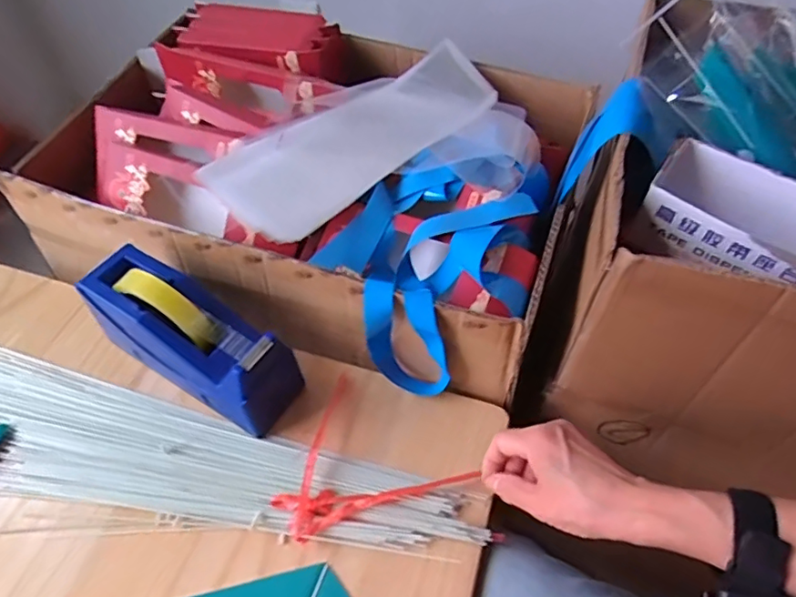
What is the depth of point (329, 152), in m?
0.584
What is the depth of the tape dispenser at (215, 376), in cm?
50.9
